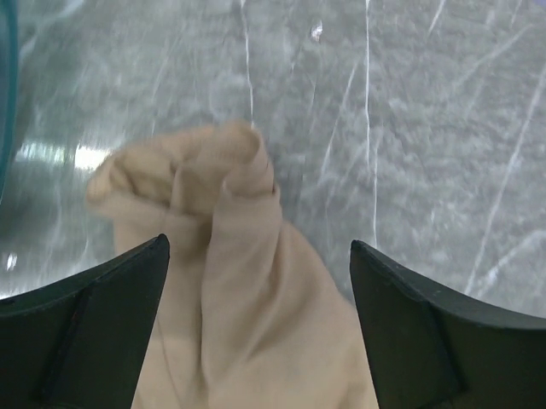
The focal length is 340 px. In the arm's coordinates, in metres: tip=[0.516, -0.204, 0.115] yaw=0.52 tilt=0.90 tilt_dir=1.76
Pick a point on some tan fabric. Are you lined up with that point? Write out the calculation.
Tan fabric: at (294, 357)
Spot straight below the gripper: (214, 225)
Gap right in the image ≈ 0.066 m
Gap up in the image ≈ -0.109 m
Image right, in the arm's axes = (cos(yaw), sin(yaw)) = (cos(0.52), sin(0.52)) = (0.868, 0.497)
Image up, in the arm's axes = (-sin(yaw), cos(yaw)) = (-0.497, 0.868)
Move = gap right × image right + gap up × image up = 0.066 × (0.868, 0.497) + (-0.109) × (-0.497, 0.868) = (0.111, -0.062) m
Goal = tip + move = (0.516, -0.204) + (0.111, -0.062) = (0.627, -0.266) m
Distance to move = √(0.111² + (-0.062)²) = 0.127 m
Lined up (within 0.02 m)? 0.127 ≥ 0.02, so no
